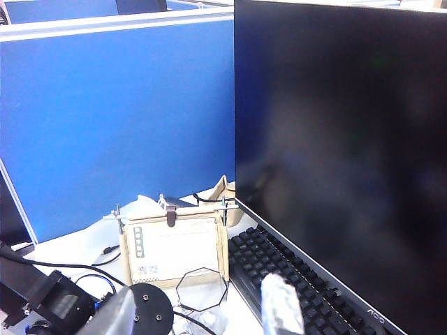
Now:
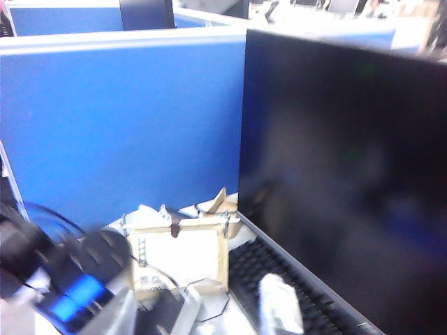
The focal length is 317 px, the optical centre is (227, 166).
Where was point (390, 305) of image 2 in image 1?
[397, 292]
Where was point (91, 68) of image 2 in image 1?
[76, 53]
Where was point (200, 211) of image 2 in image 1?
[199, 200]
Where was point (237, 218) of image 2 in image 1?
[235, 205]
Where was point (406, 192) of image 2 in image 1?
[413, 171]
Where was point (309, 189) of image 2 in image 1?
[309, 172]
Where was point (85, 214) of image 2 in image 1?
[81, 207]
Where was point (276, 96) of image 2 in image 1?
[270, 73]
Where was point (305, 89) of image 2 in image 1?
[301, 63]
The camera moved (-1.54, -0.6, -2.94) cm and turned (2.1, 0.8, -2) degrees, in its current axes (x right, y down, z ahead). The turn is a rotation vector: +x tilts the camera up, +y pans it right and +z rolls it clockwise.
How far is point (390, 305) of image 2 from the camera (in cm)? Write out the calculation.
Match in image 1: (397, 292)
Lens distortion: small
Corrected for the turn = (397, 292) rotated by (-2.1, -0.8, 2) degrees = (389, 311)
Disparity in y = 311 - 305 = 6 px, too small to triangulate
Depth by eye ≈ 41.5 cm
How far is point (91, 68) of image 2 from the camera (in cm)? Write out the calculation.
Match in image 1: (76, 53)
Lens distortion: small
Corrected for the turn = (76, 53) rotated by (-2.1, -0.8, 2) degrees = (76, 60)
Disparity in x = 76 - 91 = -15 px
Pixels from centre = 76 - 227 = -151 px
Depth = (focal length * move right - pixels from centre * move ahead) / disparity = (317 * (-1.54) - (-151) * (-2.94)) / (-15) = (-488.18 - 443.94) / (-15) = -932.12 / (-15) = 62.1 cm
